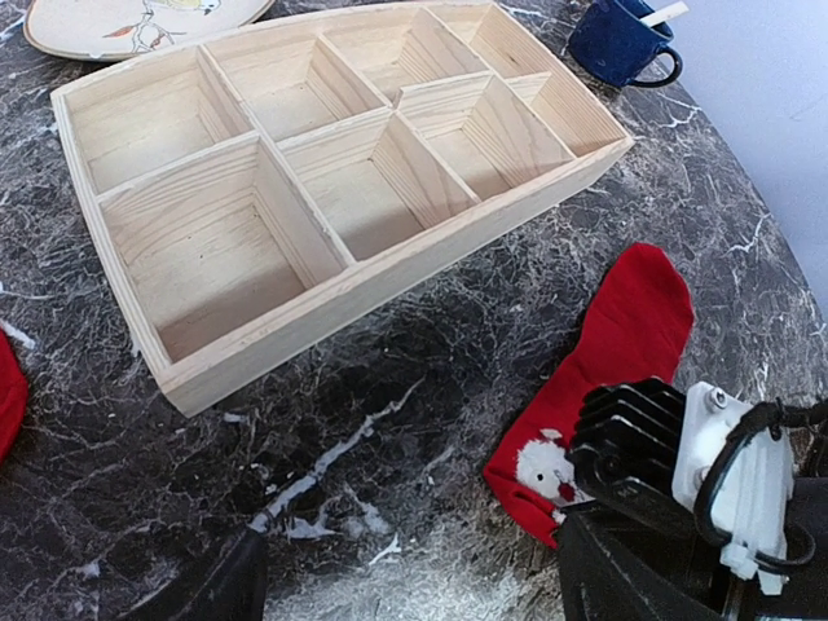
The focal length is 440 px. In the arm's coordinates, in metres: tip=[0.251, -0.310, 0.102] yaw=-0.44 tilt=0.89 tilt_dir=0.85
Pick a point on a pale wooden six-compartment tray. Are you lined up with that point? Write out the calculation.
Pale wooden six-compartment tray: pixel (277, 174)
Where the gripper would land if it went straight down: (339, 524)
Error right in the picture: about -0.040 m
Error up in the picture: about 0.132 m
Picture right, in the arm's axes = (cos(yaw), sin(yaw)) = (cos(-0.44), sin(-0.44)) = (0.905, -0.426)
Picture up, in the arm's axes = (-sin(yaw), cos(yaw)) = (0.426, 0.905)
Move = error right * picture right + error up * picture up = -0.040 * (0.905, -0.426) + 0.132 * (0.426, 0.905) = (0.020, 0.137) m
New position = tip + move = (0.251, -0.310) + (0.020, 0.137) = (0.271, -0.173) m
Distance to move = sqrt(0.020^2 + 0.137^2) = 0.138 m
Lined up (within 0.02 m)? 0.138 >= 0.02, so no
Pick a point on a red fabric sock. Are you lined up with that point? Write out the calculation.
Red fabric sock: pixel (639, 316)
Where the gripper would land if it went straight down: (339, 524)
Error right in the picture: about 0.192 m
Error up in the picture: about 0.115 m
Picture right, in the arm's axes = (cos(yaw), sin(yaw)) = (cos(-0.44), sin(-0.44)) = (0.905, -0.426)
Picture up, in the arm's axes = (-sin(yaw), cos(yaw)) = (0.426, 0.905)
Move = error right * picture right + error up * picture up = 0.192 * (0.905, -0.426) + 0.115 * (0.426, 0.905) = (0.223, 0.022) m
New position = tip + move = (0.251, -0.310) + (0.223, 0.022) = (0.474, -0.288) m
Distance to move = sqrt(0.223^2 + 0.022^2) = 0.224 m
Lined up (within 0.02 m)? 0.224 >= 0.02, so no
